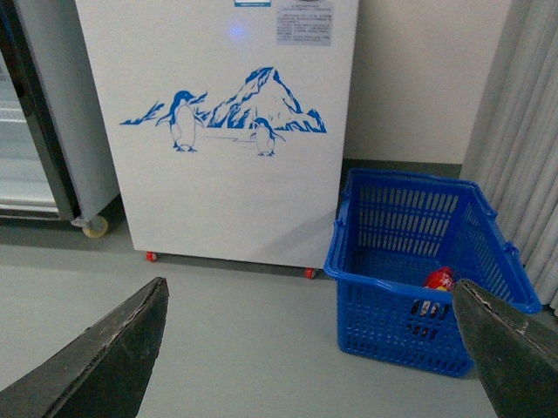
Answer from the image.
> If I'm looking through this camera, how far away is the spot at pixel [289, 103]? Tell me briefly.
The depth is 65.8 centimetres.
> With the spot at pixel [302, 25] as zero, what's the depth of the spot at pixel [350, 182]? Tell me briefly.
by 23.5 centimetres
> Could you estimate how far the spot at pixel [101, 349] is from the camera? Tell me briefly.
The depth is 7.0 centimetres.
> depth check: the spot at pixel [67, 208] vs the spot at pixel [492, 146], which is farther
Tell me briefly.
That's the spot at pixel [492, 146].
